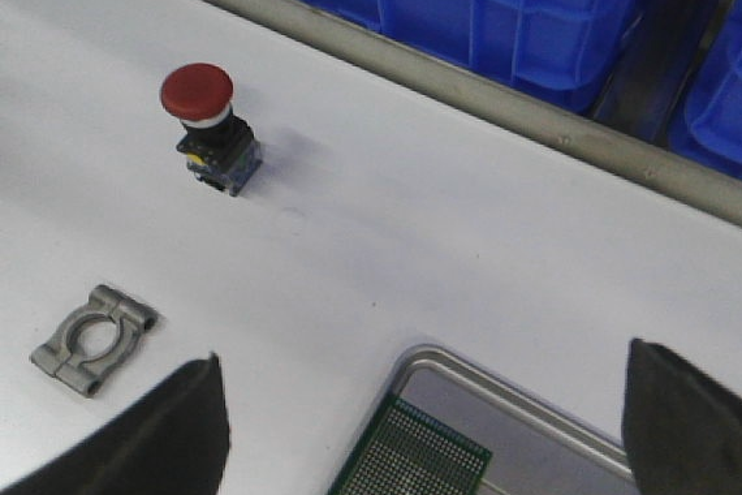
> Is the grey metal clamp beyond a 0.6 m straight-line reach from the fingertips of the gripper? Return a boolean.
false
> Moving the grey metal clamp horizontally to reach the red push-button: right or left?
right
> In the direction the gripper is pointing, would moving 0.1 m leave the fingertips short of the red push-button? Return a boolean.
true
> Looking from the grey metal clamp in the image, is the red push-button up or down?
up
